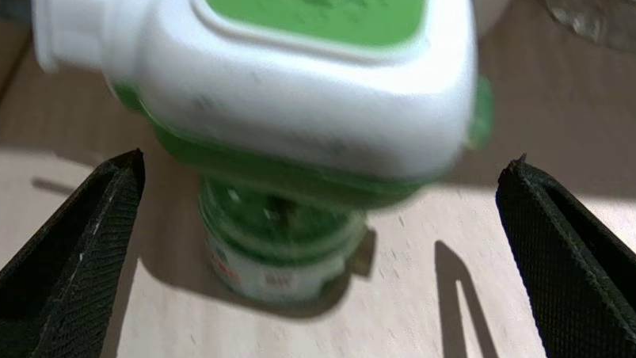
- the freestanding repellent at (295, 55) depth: 7.8 centimetres
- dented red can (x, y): Not in frame
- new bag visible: No
